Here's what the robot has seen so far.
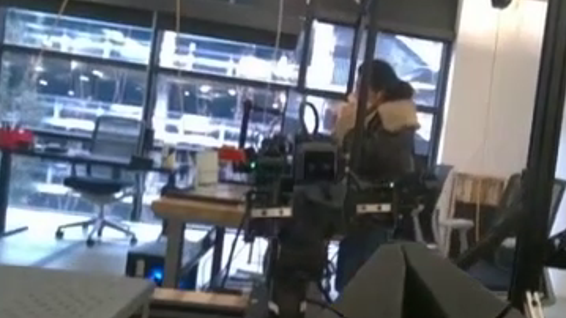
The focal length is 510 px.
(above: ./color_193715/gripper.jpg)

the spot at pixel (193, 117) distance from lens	4.5 m
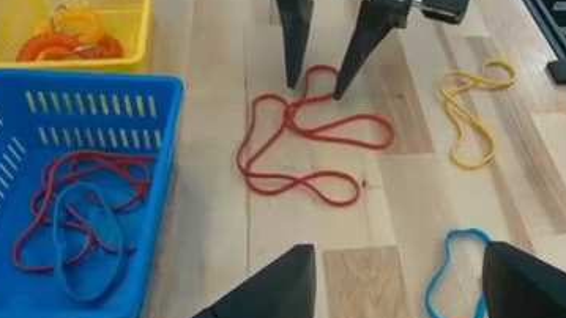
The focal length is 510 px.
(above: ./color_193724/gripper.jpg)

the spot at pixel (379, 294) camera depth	0.3 m
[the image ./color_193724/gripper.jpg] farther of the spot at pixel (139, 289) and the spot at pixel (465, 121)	the spot at pixel (465, 121)
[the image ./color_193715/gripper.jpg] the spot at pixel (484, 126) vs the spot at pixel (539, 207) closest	the spot at pixel (539, 207)
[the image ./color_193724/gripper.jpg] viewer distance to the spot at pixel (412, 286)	0.3 m
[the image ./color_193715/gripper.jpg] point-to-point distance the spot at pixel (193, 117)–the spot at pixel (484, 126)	2.5 m
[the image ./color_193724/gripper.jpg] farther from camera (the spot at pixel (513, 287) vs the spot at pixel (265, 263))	the spot at pixel (265, 263)
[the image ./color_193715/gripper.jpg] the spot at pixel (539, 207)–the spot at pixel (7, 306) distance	0.7 m
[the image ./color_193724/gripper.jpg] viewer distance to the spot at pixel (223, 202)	0.3 m
